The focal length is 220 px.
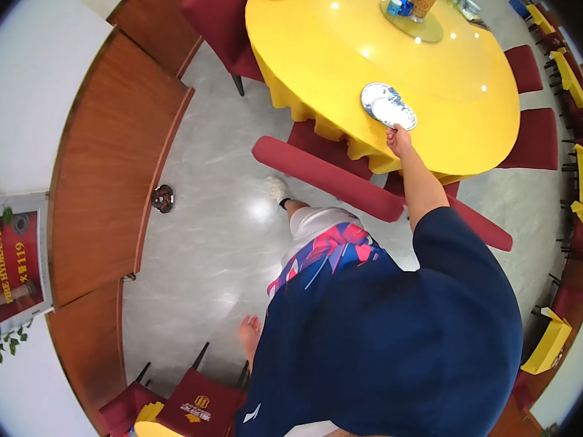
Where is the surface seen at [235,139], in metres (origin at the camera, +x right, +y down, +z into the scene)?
(-0.391, -0.556, 1.477)

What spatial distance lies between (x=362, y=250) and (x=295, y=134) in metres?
0.722

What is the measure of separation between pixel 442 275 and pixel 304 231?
1.774ft

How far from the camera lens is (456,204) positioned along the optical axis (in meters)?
0.494

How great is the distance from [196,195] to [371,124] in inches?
49.05

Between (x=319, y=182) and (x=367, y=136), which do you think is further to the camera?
(x=367, y=136)

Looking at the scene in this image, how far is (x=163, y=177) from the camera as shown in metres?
1.453

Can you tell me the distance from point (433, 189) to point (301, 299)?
337 mm

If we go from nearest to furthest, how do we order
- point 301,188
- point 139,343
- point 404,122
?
1. point 404,122
2. point 301,188
3. point 139,343

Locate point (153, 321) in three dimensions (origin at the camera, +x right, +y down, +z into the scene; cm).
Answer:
(-123.4, 92.6, 156.6)

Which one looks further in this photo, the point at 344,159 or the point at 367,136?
the point at 344,159

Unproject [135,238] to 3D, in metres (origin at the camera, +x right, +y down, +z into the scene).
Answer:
(-1.199, 0.152, 1.414)

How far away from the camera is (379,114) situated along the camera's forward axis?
2.037 ft

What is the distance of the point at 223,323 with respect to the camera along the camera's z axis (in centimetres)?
157.1

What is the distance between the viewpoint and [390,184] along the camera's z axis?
1.027m

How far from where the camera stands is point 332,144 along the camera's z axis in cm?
95.9

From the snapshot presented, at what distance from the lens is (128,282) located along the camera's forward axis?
1.541 m

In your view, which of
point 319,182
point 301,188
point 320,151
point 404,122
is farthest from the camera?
point 301,188

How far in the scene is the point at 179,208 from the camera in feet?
4.837

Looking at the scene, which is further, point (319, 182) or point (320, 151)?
point (320, 151)

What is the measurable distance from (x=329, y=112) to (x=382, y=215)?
40.1 centimetres

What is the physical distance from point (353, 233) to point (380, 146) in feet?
1.119

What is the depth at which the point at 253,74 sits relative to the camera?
3.384 ft
